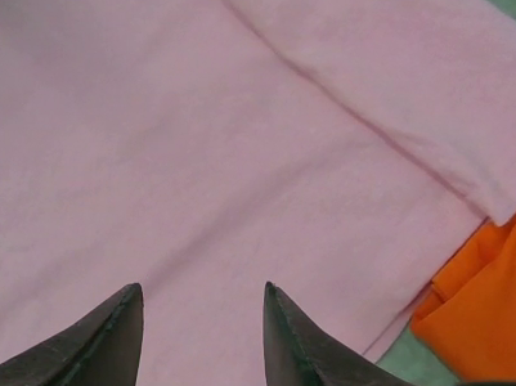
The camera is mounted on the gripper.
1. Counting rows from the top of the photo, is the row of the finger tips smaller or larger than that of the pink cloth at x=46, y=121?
The row number is larger for the finger tips.
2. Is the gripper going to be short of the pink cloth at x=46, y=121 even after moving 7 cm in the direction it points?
Yep
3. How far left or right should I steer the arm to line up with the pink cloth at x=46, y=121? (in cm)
9.8 cm to the left, approximately.
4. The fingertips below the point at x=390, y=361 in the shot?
Nope.
